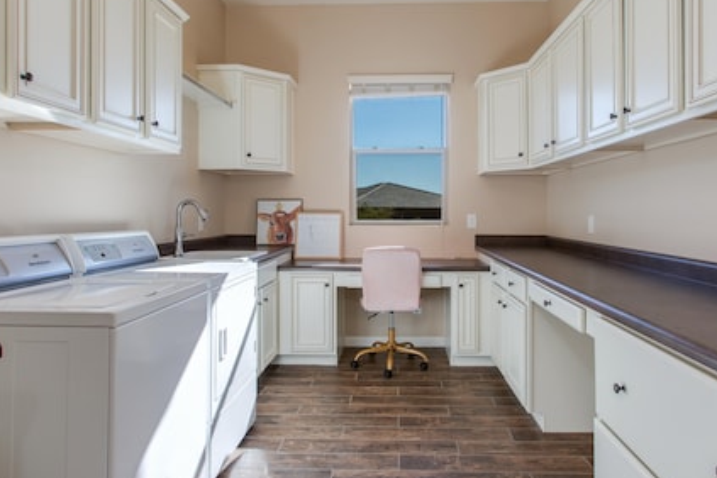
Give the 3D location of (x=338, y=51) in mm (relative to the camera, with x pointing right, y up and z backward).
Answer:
(-171, 1653, -3745)

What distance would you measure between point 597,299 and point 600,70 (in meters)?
1.21

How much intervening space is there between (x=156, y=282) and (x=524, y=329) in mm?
1878

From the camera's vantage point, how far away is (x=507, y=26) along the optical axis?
3.62 metres

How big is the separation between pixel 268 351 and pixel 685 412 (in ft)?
8.65

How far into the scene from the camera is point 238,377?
7.62ft

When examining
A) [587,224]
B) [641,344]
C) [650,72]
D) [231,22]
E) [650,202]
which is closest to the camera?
[641,344]

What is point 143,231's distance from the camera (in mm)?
2449

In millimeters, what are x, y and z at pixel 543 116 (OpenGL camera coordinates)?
(1264, 848, -2888)

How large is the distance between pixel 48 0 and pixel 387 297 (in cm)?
248

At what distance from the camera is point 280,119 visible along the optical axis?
3.58 m

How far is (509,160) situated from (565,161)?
1.75ft

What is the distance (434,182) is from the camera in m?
3.89

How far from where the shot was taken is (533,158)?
10.2 feet

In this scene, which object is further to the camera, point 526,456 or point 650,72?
point 526,456

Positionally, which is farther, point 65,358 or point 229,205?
point 229,205

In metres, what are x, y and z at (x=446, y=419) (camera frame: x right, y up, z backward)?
(0.51, -1.01, -2.59)

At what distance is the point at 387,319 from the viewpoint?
389 centimetres

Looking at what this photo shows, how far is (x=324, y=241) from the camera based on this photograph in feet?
12.7

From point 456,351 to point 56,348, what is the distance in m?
2.67

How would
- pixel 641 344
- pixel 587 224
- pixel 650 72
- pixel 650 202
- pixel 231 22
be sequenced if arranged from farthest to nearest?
pixel 231 22, pixel 587 224, pixel 650 202, pixel 650 72, pixel 641 344

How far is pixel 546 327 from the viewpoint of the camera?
2401mm

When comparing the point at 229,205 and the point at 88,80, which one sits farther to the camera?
the point at 229,205
